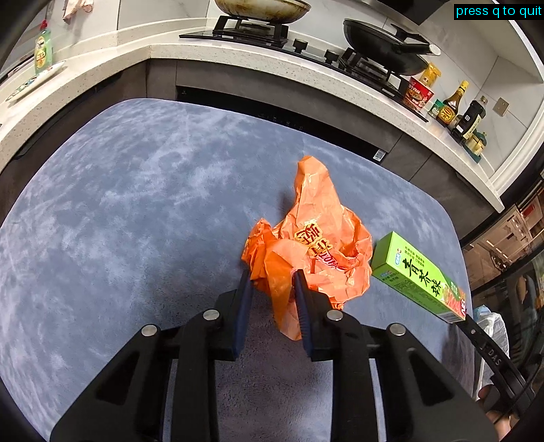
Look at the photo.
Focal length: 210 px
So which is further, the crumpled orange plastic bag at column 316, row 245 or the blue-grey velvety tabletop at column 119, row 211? the blue-grey velvety tabletop
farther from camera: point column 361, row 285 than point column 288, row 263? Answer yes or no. yes
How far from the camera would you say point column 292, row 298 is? about 4.2 in
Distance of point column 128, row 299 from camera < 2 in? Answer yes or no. no
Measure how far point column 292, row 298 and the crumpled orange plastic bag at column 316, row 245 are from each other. about 1.5 in
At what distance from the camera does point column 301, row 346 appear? about 5.2 in
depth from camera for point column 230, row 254 about 6.3 in
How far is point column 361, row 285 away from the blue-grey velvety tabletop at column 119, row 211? about 8.4 in
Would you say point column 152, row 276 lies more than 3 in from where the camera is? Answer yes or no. yes
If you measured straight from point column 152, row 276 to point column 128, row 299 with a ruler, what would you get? about 1.1 in
